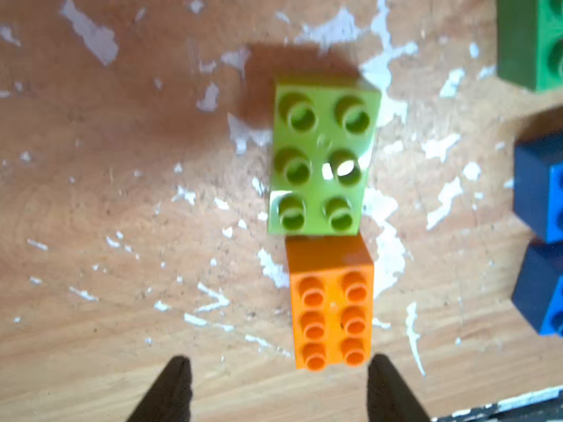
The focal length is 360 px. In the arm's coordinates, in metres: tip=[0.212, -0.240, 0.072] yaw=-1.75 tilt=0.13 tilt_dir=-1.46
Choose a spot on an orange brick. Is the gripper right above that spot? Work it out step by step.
Orange brick: at (331, 304)
Where the gripper would land: (261, 242)
Error right in the image ≈ 0.025 m
Error up in the image ≈ -0.015 m
Image right, in the arm's axes = (cos(yaw), sin(yaw)) = (cos(-1.75), sin(-1.75)) = (-0.178, -0.984)
Image up, in the arm's axes = (-sin(yaw), cos(yaw)) = (0.984, -0.178)
Move = error right · image right + error up · image up = 0.025 · (-0.178, -0.984) + (-0.015) · (0.984, -0.178) = (-0.019, -0.022) m
Target = tip + move = (0.212, -0.240) + (-0.019, -0.022) = (0.193, -0.262) m
Length of the move = √((-0.019)² + (-0.022)²) = 0.029 m
Lined up (within 0.02 m)? 0.029 ≥ 0.02, so no
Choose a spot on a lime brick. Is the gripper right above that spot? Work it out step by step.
Lime brick: at (320, 154)
Where the gripper would land: (261, 242)
Error right in the image ≈ 0.017 m
Error up in the image ≈ 0.044 m
Image right, in the arm's axes = (cos(yaw), sin(yaw)) = (cos(-1.75), sin(-1.75)) = (-0.178, -0.984)
Image up, in the arm's axes = (-sin(yaw), cos(yaw)) = (0.984, -0.178)
Move = error right · image right + error up · image up = 0.017 · (-0.178, -0.984) + 0.044 · (0.984, -0.178) = (0.040, -0.025) m
Target = tip + move = (0.212, -0.240) + (0.040, -0.025) = (0.252, -0.265) m
Length of the move = √(0.040² + (-0.025)²) = 0.047 m
Lined up (within 0.02 m)? 0.047 ≥ 0.02, so no
